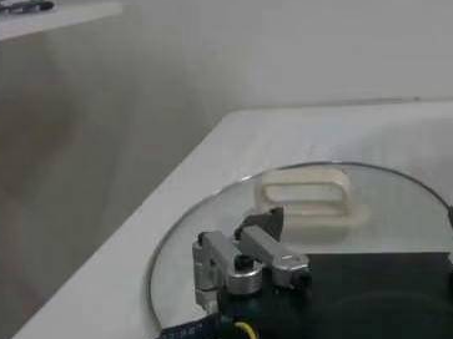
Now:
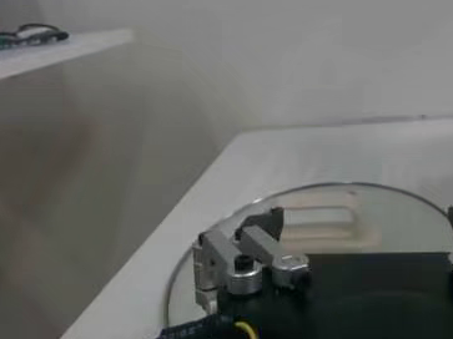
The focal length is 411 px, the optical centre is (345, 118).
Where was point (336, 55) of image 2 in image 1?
[330, 34]
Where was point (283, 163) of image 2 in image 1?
[274, 142]
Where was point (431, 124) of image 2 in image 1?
[425, 106]
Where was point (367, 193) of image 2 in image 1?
[358, 173]
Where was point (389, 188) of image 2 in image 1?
[381, 168]
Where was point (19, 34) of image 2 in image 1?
[2, 2]
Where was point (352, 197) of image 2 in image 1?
[342, 174]
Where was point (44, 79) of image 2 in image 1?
[30, 52]
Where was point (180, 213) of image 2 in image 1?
[167, 190]
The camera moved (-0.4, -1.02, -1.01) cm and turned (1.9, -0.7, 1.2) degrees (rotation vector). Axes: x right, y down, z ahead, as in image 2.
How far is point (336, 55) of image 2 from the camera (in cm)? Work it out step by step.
Same point in image 1: (330, 34)
Lens distortion: small
Without the rotation = (330, 34) rotated by (-1.9, 0.7, -1.2) degrees = (334, 48)
Disparity in y = 48 − 55 = -7 px, too small to triangulate
Estimated depth ≈ 69.4 cm
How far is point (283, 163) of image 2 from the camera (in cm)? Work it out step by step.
Same point in image 1: (274, 142)
Lens distortion: small
Without the rotation = (274, 142) rotated by (-1.9, 0.7, -1.2) degrees = (280, 157)
Disparity in y = 157 − 163 = -6 px, too small to triangulate
Estimated depth ≈ 60.2 cm
